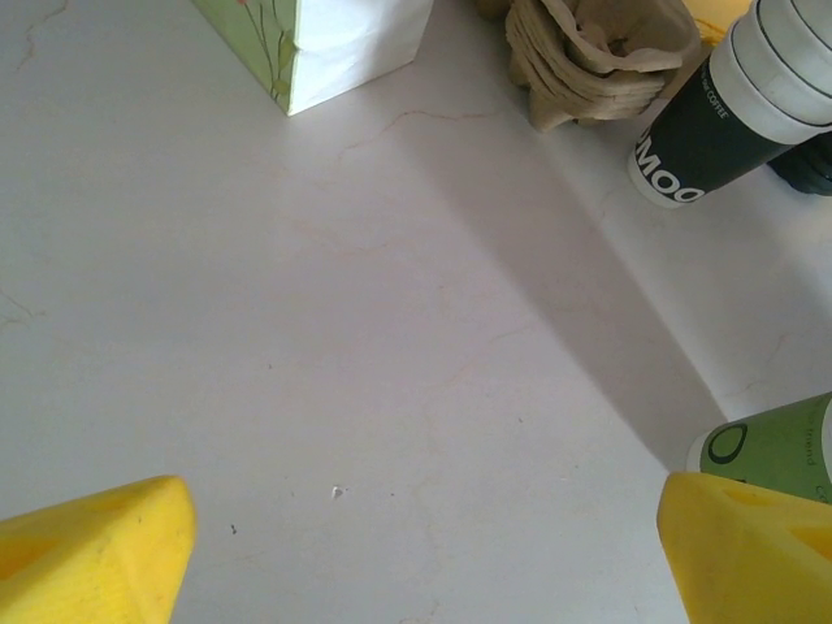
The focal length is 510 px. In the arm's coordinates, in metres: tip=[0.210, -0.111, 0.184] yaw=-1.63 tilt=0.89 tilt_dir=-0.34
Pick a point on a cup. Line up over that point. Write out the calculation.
Cup: at (775, 449)
Going straight down, the gripper lands at: (313, 517)
Gap right in the image: about 0.213 m
Gap up in the image: about 0.028 m
Image right, in the arm's axes = (cos(yaw), sin(yaw)) = (cos(-1.63), sin(-1.63)) = (-0.059, -0.998)
Image up, in the arm's axes = (-sin(yaw), cos(yaw)) = (0.998, -0.059)
Move = gap right * image right + gap up * image up = 0.213 * (-0.059, -0.998) + 0.028 * (0.998, -0.059) = (0.015, -0.214) m
Goal = tip + move = (0.210, -0.111) + (0.015, -0.214) = (0.225, -0.325) m
Distance to move = sqrt(0.015^2 + (-0.214)^2) = 0.215 m
Lined up already (within 0.02 m)? 0.215 >= 0.02, so no
